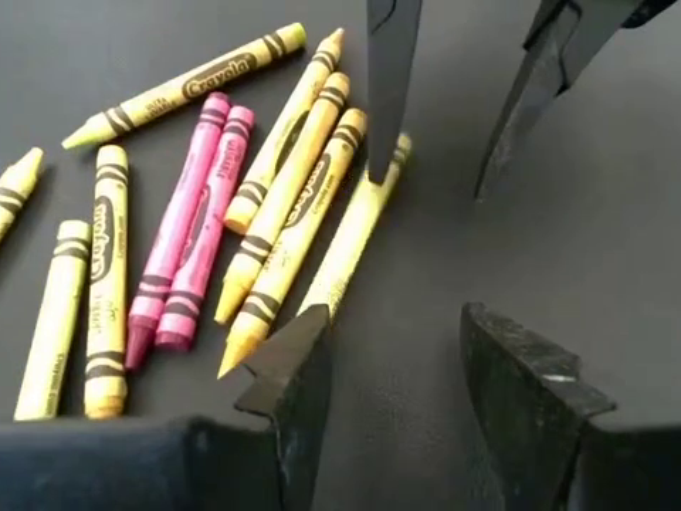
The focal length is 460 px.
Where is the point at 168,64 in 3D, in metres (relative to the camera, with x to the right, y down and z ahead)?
(-0.066, -0.074, 0.179)

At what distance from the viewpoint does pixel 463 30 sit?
0.580 ft

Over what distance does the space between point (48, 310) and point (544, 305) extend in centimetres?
12.9

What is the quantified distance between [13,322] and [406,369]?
0.355 ft

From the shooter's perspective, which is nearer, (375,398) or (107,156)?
(375,398)

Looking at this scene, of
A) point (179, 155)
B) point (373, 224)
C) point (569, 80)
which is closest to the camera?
point (569, 80)

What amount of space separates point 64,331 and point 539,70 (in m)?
0.134

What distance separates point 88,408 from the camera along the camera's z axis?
0.110 meters

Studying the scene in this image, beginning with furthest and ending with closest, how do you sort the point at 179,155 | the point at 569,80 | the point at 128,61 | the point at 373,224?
the point at 128,61 → the point at 179,155 → the point at 373,224 → the point at 569,80

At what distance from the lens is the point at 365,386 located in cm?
11.4

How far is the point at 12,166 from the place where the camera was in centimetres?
14.7

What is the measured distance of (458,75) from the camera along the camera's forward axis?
16.4 cm

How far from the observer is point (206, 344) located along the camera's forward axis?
0.122 m

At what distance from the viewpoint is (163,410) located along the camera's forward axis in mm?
114

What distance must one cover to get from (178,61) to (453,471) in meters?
0.170

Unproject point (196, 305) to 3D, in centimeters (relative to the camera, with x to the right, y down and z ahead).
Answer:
(-3.7, 1.3, 12.1)

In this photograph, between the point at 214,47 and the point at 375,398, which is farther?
the point at 214,47

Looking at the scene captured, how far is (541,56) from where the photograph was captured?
107mm

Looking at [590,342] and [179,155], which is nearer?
[590,342]

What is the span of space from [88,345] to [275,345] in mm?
61

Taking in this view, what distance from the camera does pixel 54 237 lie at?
0.142 metres

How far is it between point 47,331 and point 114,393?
0.085 ft

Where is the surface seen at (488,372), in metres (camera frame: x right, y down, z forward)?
(0.028, 0.022, 0.088)
